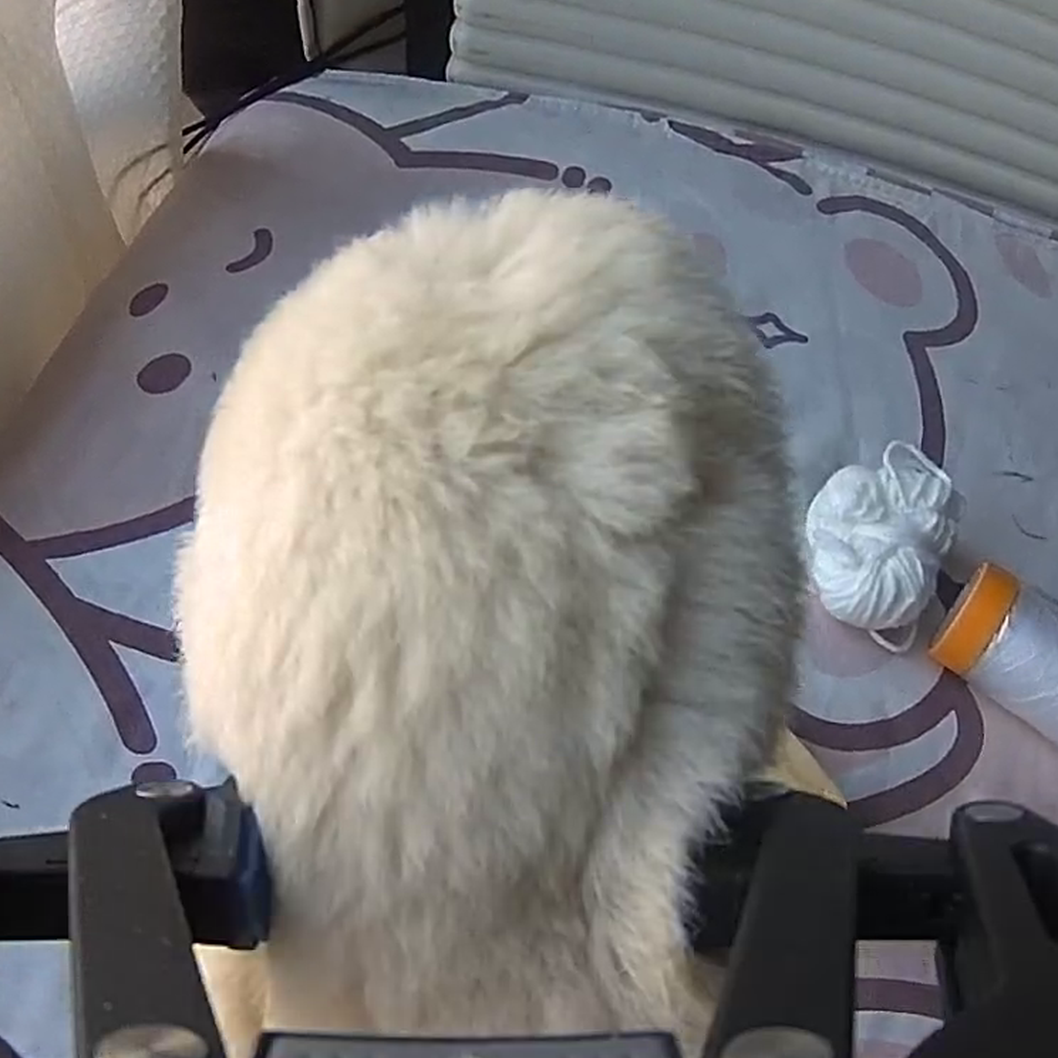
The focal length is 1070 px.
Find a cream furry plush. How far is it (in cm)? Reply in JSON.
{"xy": [485, 592], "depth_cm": 10.6}
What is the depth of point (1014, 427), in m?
0.467
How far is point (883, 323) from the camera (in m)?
0.502
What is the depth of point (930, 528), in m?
0.374
